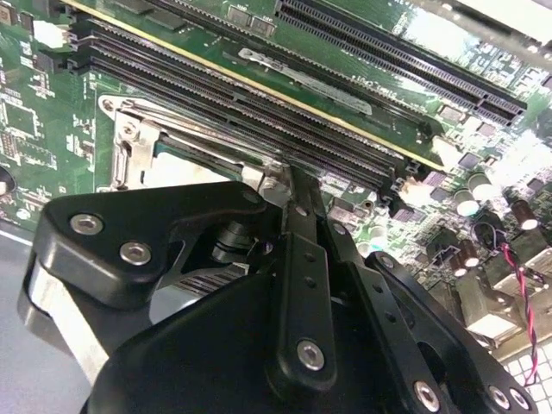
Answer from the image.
sensor-to-pixel (523,122) distance: 5.0 in
viewer distance to pixel (50,322): 3.0 in
pixel (404,99) distance from viewpoint: 5.1 in
closer to viewer pixel (205,249) vs pixel (321,308): pixel (321,308)
camera proximity pixel (410,220) vs pixel (323,263): pixel (323,263)
